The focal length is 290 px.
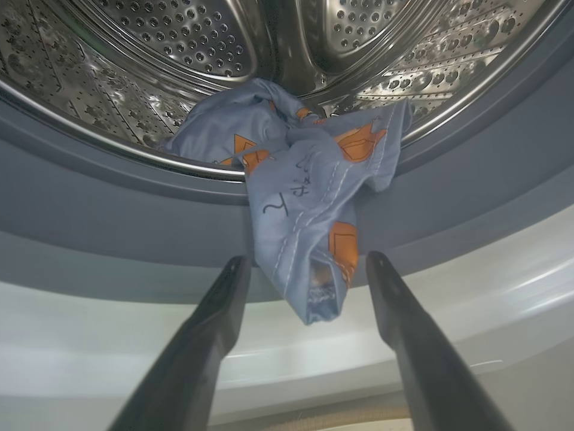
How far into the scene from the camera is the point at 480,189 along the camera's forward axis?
4.71 inches

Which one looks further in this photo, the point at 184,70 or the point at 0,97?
the point at 184,70

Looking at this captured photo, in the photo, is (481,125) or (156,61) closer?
(481,125)

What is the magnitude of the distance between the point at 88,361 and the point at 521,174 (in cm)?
22.7

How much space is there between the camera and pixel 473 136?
138 mm

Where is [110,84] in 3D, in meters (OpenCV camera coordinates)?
(-0.206, -0.155, 0.358)

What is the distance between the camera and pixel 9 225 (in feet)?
0.34

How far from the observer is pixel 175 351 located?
0.07 meters

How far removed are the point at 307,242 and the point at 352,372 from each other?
5.60 inches

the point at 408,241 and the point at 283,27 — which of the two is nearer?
the point at 408,241

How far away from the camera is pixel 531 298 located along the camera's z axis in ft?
0.51

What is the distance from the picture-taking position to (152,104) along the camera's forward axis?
0.38 meters

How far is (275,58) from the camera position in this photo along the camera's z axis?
1.339 ft

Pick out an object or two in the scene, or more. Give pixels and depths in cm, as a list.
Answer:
- blue garment [305, 197]: 12.3 cm
- grey gasket [84, 216]: 12.2 cm

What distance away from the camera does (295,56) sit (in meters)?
0.40

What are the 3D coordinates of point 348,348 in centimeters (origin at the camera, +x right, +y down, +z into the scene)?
(4.0, 8.5, 18.8)

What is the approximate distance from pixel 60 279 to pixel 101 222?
0.02m

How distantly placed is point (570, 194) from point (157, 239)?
0.17 meters
